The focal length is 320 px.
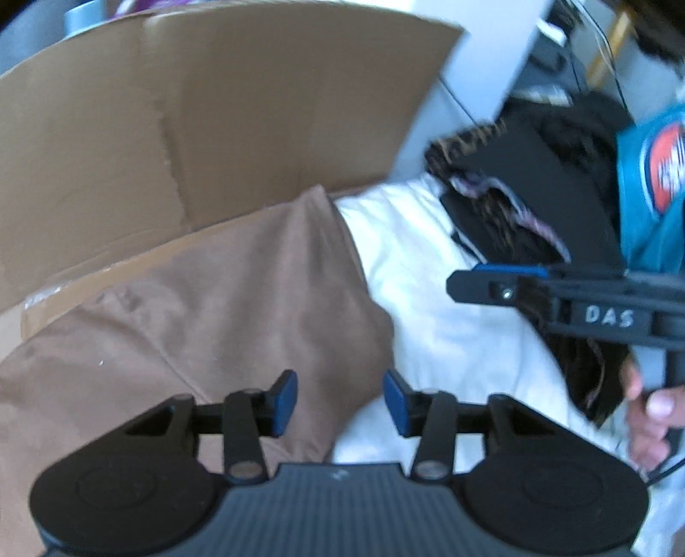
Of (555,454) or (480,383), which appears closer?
(555,454)

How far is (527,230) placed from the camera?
229mm

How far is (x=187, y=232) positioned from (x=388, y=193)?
0.695ft

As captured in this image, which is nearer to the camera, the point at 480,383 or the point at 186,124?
the point at 186,124

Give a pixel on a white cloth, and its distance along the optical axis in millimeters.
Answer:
[429, 300], 263 millimeters

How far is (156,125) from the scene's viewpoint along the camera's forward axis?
6.74 inches

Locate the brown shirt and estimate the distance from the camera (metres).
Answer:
[205, 326], 0.215 metres

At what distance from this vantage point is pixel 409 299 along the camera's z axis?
26.1 cm

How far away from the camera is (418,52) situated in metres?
0.189

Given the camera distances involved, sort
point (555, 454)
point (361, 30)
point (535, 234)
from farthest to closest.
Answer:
point (535, 234) > point (361, 30) > point (555, 454)

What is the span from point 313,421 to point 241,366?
2.40 inches

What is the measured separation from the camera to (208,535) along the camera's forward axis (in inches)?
1.52

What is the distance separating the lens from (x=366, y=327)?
0.232 meters

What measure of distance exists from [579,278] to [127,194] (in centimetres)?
31.4

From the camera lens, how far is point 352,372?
212mm

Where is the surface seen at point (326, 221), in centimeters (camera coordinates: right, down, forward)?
(-0.7, -6.5, 27.3)

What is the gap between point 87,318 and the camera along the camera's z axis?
195 millimetres

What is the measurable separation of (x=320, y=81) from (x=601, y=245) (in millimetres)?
264

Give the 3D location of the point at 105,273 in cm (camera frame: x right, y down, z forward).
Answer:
(-22.5, -2.3, 24.9)
